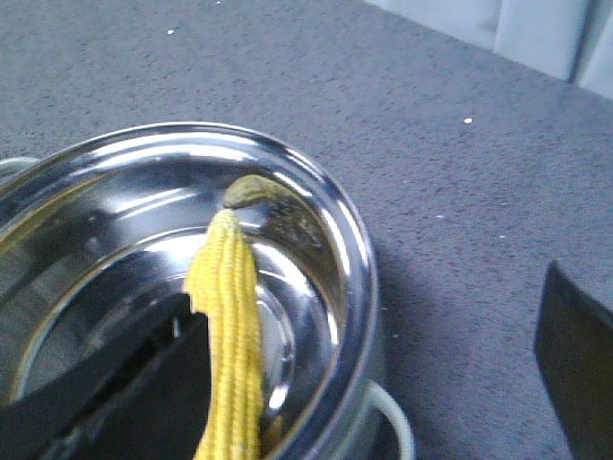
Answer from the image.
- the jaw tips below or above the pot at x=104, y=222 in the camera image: below
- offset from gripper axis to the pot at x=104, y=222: left 16 centimeters, down 8 centimeters
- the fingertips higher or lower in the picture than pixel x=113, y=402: higher
